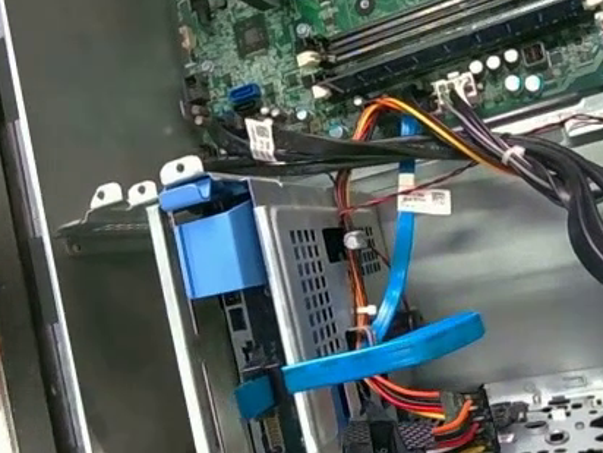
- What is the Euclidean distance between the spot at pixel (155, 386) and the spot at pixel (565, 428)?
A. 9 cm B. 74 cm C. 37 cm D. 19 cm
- D
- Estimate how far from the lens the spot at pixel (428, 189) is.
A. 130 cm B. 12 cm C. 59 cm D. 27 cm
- D
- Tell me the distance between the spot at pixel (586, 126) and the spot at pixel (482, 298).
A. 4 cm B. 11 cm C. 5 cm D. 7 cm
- B
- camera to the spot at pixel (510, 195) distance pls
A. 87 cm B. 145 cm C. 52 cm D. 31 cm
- D
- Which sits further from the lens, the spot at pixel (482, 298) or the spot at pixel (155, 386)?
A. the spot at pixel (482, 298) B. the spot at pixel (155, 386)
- A
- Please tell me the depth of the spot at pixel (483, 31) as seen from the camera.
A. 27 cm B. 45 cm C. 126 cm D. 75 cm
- A
